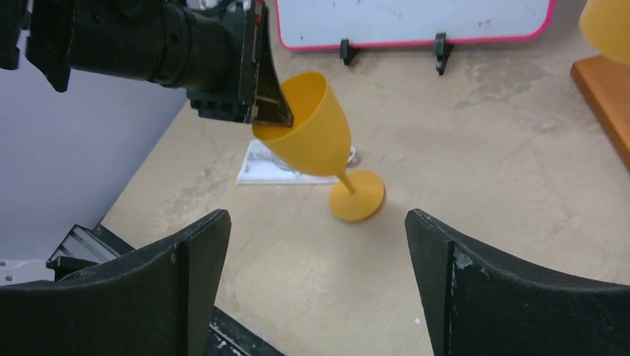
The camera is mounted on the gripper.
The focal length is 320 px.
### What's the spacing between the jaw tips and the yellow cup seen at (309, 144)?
about 15.5cm

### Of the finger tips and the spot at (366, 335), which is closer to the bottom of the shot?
the spot at (366, 335)

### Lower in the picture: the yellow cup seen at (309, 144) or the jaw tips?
the jaw tips

